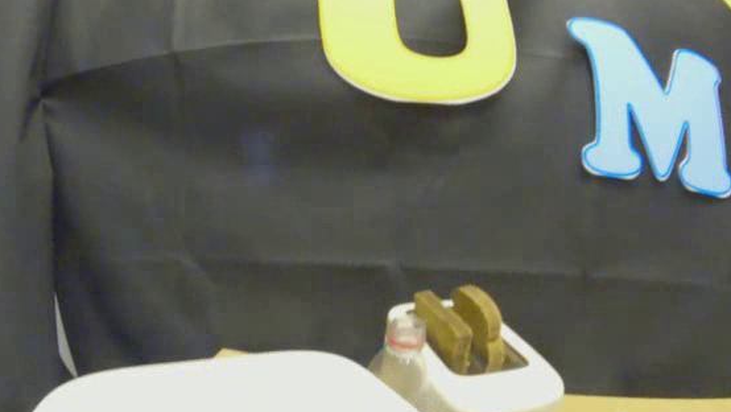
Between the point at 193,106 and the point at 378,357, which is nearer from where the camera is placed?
the point at 378,357

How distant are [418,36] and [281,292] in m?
0.526

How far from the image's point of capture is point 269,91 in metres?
0.641

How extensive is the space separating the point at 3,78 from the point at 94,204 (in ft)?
1.168

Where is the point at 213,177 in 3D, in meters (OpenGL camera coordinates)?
(-0.245, 0.058, -0.659)

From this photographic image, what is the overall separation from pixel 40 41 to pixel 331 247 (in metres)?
0.769

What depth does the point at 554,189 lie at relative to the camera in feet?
2.071

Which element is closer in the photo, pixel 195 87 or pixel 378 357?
pixel 378 357

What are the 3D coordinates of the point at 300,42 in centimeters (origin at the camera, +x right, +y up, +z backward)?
(-8.5, 30.0, -62.8)

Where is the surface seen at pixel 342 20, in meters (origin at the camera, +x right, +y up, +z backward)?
(-0.015, 0.339, -0.618)

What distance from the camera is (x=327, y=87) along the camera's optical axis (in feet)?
2.087

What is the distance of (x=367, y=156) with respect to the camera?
0.648 meters

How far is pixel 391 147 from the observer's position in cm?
64.5

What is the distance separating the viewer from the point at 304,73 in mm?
634

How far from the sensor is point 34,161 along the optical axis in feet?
2.072

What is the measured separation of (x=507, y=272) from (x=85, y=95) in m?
0.829

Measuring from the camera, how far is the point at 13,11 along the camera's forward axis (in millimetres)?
544

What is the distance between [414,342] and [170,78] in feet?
2.001

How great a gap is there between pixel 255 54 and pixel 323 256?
390mm

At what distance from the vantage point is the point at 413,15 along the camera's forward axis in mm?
613

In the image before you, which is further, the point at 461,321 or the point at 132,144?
the point at 132,144
